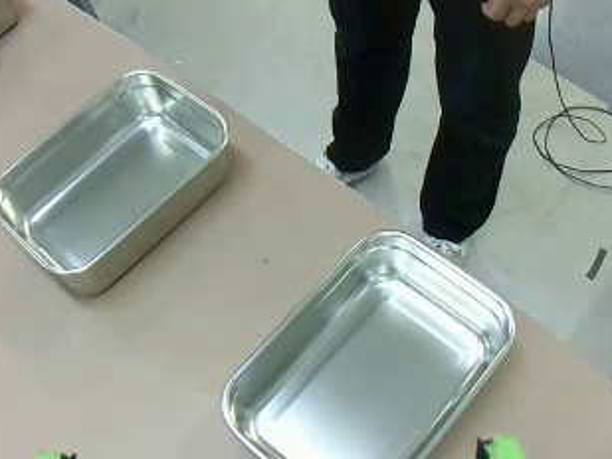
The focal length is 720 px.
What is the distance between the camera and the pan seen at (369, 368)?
51.1 cm
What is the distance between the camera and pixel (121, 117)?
61.4 cm
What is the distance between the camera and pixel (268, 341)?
47.2 cm
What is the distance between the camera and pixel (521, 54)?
106.8 cm
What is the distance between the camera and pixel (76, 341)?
52.8 cm
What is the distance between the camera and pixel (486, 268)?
153.8 cm
